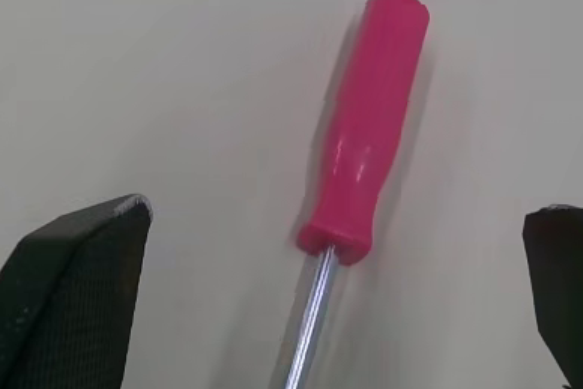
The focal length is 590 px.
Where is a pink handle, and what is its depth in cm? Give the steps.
Location: (362, 134)
Edges: (332, 116), (400, 135)
Size in the image = √((400 - 332)² + (135 - 116)²) = 71 px
True size ≈ 1.9 cm
Depth = focal length · true size / size in the image = 590 · 1.9 / 71 = 15.8 cm
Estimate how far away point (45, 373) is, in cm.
6.2
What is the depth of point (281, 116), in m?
0.17
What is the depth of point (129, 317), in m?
0.09
